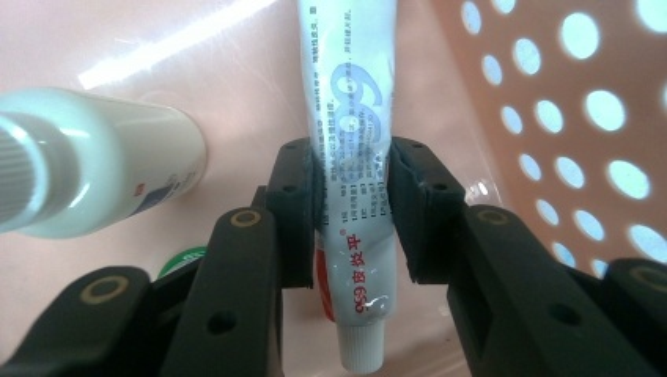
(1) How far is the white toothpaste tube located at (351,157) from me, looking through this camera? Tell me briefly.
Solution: 94 mm.
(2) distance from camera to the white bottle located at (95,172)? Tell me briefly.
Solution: That's 64 mm.
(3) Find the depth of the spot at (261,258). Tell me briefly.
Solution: That's 64 mm.
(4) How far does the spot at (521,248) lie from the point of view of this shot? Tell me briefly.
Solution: Somewhere near 65 mm.
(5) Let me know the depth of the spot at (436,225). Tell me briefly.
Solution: Somewhere near 78 mm.
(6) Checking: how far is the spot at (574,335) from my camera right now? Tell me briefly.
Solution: It's 48 mm away.
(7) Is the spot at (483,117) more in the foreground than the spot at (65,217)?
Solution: no
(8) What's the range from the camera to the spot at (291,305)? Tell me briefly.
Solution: Depth: 126 mm.
